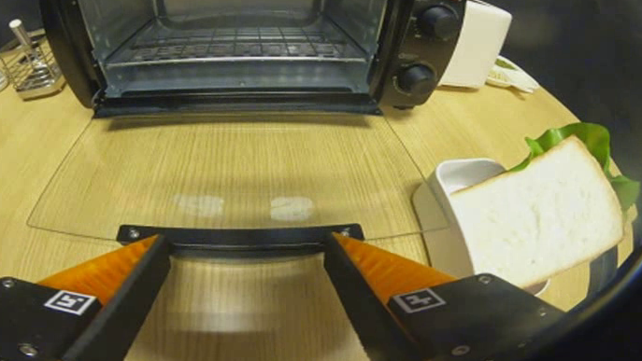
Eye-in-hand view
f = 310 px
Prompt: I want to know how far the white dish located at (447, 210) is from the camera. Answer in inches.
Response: 8.2

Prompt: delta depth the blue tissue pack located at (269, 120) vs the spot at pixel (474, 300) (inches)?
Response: not in frame

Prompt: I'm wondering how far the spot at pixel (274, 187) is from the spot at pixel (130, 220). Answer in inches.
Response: 4.9

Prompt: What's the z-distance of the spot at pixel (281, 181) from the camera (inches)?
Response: 10.4

